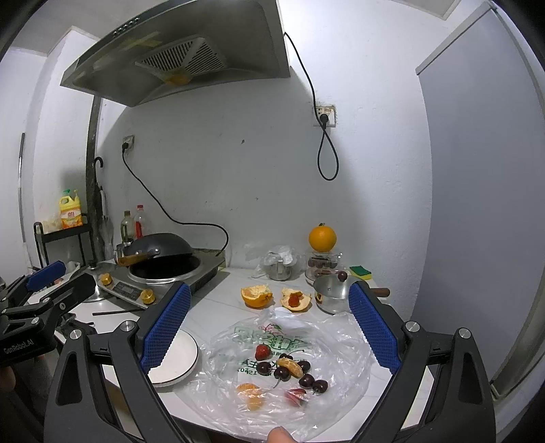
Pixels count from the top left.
### What's farther from the viewpoint: the point at <175, 290> or the point at <295, 176>?
point at <295, 176>

### I'm trying to tell which is farther from the camera, the point at <117, 183> or the point at <434, 233>.
point at <117, 183>

### Looking at this photo, is the point at <364, 134> or the point at <181, 370> farther from where the picture was taken?
point at <364, 134>

### distance from the point at <331, 368> to the point at <434, 233>, in cm?
52.0

### How far back from the lens is the point at <331, 368>, in cm?
32.3

### In the actual world, the point at <364, 134> is how far from the point at <117, 183>, in cm?
127.8

